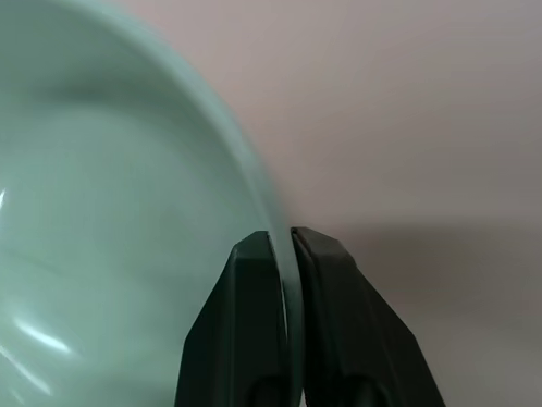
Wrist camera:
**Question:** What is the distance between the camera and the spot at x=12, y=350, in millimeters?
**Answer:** Approx. 128 mm.

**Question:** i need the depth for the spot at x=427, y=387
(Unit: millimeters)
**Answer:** Approx. 63 mm.

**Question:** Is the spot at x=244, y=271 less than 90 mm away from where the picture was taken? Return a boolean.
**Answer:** True

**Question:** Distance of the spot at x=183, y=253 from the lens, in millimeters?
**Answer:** Approx. 113 mm.

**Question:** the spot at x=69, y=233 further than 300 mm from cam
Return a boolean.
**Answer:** False

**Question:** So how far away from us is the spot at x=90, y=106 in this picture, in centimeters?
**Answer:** Approx. 10.9 cm.

